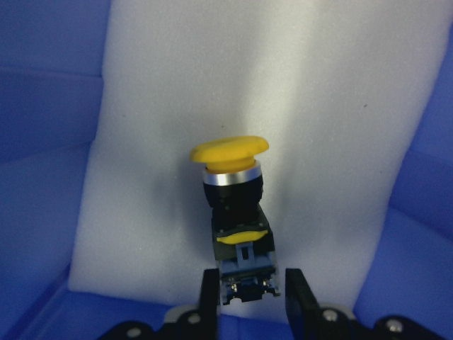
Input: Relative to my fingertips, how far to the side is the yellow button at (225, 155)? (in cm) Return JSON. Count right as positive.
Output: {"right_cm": -1.3}
